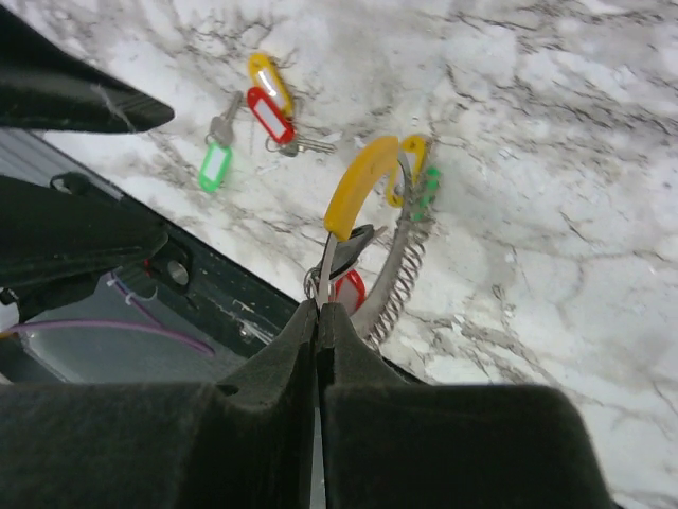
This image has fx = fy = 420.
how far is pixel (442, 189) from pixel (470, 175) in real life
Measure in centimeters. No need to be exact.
2cm
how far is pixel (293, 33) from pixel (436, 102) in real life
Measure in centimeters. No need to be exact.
11cm
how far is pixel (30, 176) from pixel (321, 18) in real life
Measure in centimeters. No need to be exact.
48cm
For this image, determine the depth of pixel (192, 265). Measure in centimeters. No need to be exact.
46cm
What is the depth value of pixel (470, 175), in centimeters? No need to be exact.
27cm
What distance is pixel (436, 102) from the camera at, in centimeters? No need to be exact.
26cm
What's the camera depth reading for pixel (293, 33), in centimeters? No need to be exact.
28cm
